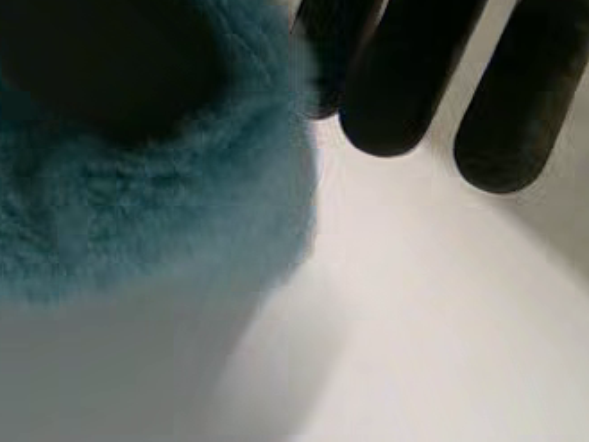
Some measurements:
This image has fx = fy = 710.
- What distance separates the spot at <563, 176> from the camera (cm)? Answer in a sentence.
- From where the picture was taken, the spot at <563, 176> is about 59.5 centimeters away.
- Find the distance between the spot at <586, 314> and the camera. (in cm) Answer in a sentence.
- Measured from the camera, the spot at <586, 314> is 55.8 centimeters away.
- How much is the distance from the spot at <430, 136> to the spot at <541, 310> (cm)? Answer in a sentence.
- distance from the spot at <430, 136> to the spot at <541, 310> is roughly 18.6 centimeters
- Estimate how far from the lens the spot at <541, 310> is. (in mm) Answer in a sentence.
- The estimated depth of the spot at <541, 310> from the camera is 505 millimeters.
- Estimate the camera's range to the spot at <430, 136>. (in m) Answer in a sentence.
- The z-distance from the camera to the spot at <430, 136> is 0.619 meters.
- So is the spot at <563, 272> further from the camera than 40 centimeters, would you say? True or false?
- true
